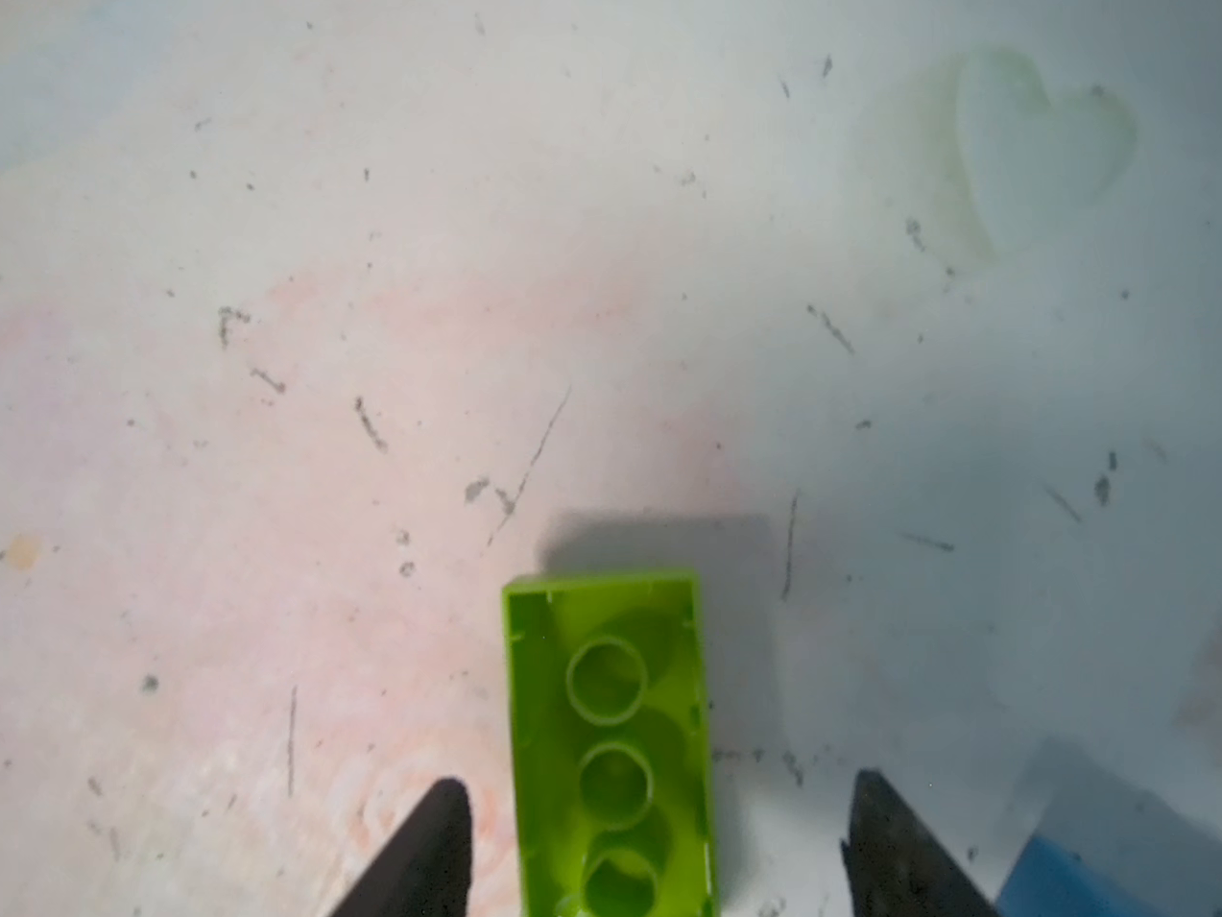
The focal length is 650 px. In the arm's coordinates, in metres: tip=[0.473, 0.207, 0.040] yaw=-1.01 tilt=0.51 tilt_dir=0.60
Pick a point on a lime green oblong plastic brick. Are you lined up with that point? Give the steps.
Lime green oblong plastic brick: pixel (604, 646)
Where the gripper would land: (639, 781)
Gap right in the picture: about -0.006 m
Gap up in the picture: about 0.019 m
Picture right, in the arm's axes = (cos(yaw), sin(yaw)) = (cos(-1.01), sin(-1.01)) = (0.532, -0.847)
Picture up, in the arm's axes = (-sin(yaw), cos(yaw)) = (0.847, 0.532)
Move = gap right * picture right + gap up * picture up = -0.006 * (0.532, -0.847) + 0.019 * (0.847, 0.532) = (0.013, 0.015) m
Target = tip + move = (0.473, 0.207) + (0.013, 0.015) = (0.486, 0.222) m
Length of the move = sqrt(0.013^2 + 0.015^2) = 0.01985 m
Lined up (within 0.02 m)? 0.01985 < 0.02, so yes
